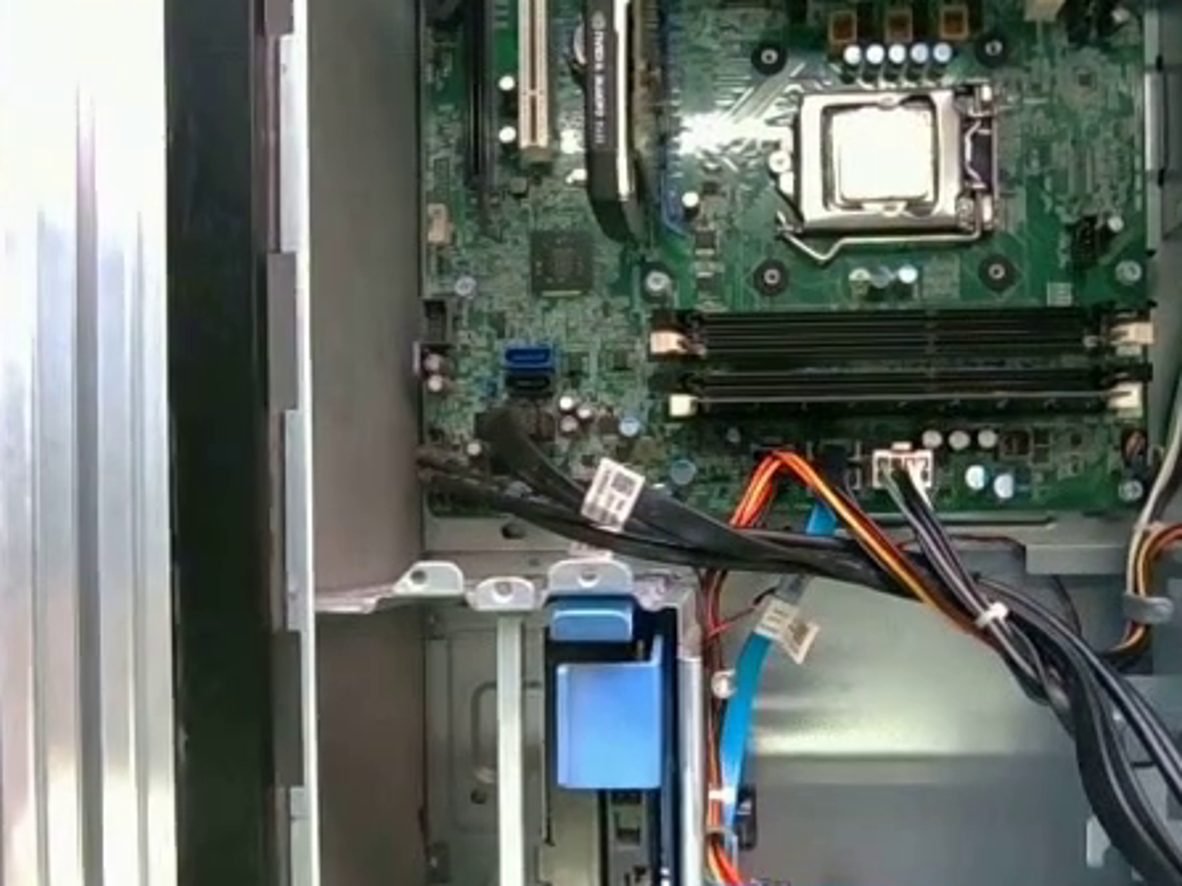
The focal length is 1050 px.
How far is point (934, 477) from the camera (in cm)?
35.1
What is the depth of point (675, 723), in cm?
23.0
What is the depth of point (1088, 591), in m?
0.360
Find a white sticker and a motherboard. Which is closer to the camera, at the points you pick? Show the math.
White sticker: pixel (617, 487), depth ~ 28.6 cm
Motherboard: pixel (781, 165), depth ~ 35.3 cm
Comparison: 28.6 < 35.3
Answer: white sticker
